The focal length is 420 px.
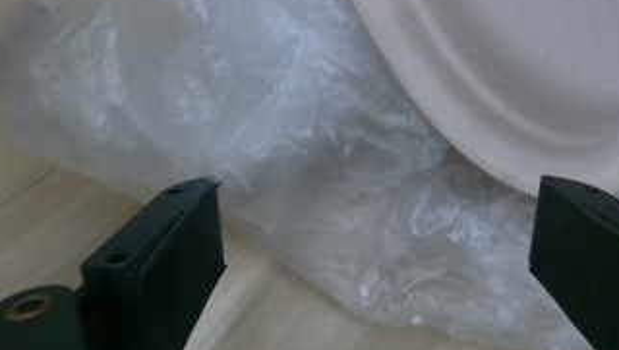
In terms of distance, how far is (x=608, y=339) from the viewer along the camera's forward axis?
0.065 m

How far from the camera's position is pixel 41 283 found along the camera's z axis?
137 mm

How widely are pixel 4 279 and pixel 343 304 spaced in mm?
105

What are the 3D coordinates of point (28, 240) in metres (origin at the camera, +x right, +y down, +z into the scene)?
(-0.091, 0.021, 0.144)

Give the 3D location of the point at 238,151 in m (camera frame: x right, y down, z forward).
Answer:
(-0.019, -0.006, 0.116)

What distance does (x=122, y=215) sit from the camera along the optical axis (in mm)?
133

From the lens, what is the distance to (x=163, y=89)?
4.84 inches

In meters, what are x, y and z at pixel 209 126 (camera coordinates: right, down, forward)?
(-0.027, -0.013, 0.119)

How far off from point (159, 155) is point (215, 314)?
51 mm

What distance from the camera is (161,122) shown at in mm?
121

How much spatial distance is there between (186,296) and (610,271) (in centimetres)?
7.3

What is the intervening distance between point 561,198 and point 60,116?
0.130 m

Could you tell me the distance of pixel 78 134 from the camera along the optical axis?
123 millimetres

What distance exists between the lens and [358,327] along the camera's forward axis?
13.1cm

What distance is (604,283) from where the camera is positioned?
2.56 inches

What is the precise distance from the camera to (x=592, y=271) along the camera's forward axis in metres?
0.068
